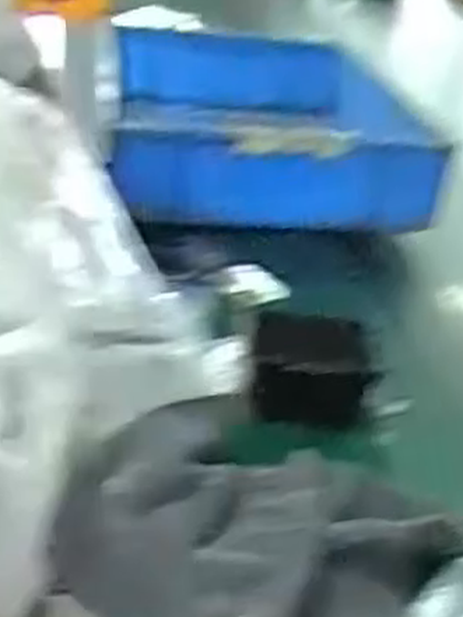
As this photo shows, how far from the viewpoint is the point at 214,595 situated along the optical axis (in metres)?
0.597

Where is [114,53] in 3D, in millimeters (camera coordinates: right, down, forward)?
(-200, -430, 1703)

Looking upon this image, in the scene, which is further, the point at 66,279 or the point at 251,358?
the point at 251,358

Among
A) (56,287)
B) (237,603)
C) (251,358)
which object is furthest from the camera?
(251,358)

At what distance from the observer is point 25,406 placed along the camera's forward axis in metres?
0.561

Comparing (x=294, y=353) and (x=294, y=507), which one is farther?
(x=294, y=353)

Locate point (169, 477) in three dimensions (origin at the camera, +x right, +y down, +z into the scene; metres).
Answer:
(-0.040, 0.111, 0.646)

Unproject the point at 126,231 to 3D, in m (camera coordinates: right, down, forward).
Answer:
(-0.082, -0.060, 0.777)

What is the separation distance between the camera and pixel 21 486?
0.560 metres

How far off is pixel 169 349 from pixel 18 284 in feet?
0.496

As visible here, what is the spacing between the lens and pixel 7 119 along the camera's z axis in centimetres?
74.5

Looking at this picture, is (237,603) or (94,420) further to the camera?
(94,420)

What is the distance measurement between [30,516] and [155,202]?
696 millimetres

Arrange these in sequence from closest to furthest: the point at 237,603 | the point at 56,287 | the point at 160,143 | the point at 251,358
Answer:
the point at 237,603 < the point at 56,287 < the point at 251,358 < the point at 160,143

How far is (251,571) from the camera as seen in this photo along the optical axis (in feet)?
1.995

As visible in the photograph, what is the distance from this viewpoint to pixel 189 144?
45.37 inches

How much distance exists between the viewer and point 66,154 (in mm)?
764

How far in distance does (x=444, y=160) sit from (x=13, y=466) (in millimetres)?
777

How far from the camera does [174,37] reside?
1.638 meters

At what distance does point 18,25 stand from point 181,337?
3.270 ft

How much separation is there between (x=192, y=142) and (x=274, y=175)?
108 millimetres

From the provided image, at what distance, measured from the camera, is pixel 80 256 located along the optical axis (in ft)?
2.291

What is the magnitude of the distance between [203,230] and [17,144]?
0.477 m
